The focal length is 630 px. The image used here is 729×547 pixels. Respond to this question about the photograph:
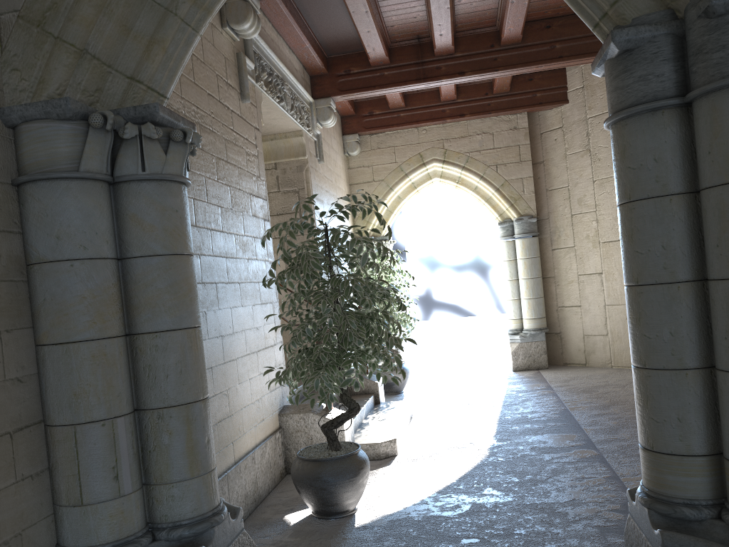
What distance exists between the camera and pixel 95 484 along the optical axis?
1794mm

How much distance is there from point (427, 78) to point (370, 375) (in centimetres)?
353

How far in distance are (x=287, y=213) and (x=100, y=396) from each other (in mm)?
3900

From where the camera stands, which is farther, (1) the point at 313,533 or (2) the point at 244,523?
(2) the point at 244,523

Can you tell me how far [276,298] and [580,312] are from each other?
4186 mm

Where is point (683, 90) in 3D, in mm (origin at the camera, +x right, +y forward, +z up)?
(833, 1648, 554)

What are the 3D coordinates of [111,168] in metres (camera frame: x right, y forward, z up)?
(-0.76, 1.90, 0.40)

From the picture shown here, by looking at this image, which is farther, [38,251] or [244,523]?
[244,523]

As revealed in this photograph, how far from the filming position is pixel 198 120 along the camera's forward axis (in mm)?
3198

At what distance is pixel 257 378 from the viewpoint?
368 cm

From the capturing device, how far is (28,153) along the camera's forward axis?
1783 mm

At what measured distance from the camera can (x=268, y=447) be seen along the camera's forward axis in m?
3.71

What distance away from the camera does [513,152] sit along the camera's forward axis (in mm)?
7216

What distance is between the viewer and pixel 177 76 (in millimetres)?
1990

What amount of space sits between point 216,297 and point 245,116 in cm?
136

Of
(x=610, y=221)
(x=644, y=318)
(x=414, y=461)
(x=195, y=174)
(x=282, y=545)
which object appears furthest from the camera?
(x=610, y=221)

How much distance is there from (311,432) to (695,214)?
281 centimetres

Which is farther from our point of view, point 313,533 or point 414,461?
point 414,461

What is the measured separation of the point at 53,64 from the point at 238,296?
185 cm

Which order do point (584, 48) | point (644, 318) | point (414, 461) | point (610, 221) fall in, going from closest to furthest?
point (644, 318) < point (414, 461) < point (584, 48) < point (610, 221)

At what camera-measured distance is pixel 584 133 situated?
685 centimetres

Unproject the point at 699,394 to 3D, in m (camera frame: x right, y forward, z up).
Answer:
(0.89, 1.67, -0.24)

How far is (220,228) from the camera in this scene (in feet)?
11.0
